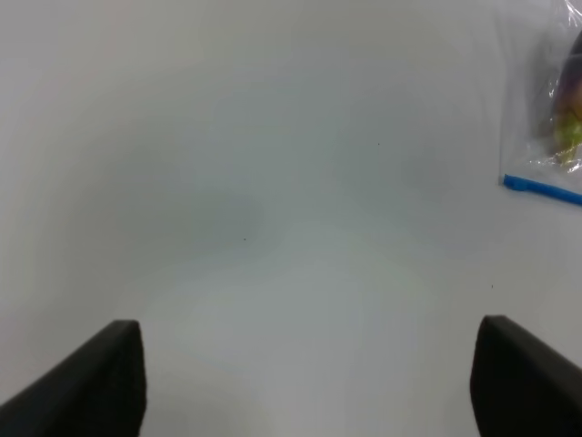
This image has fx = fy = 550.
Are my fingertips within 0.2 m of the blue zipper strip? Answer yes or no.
No.
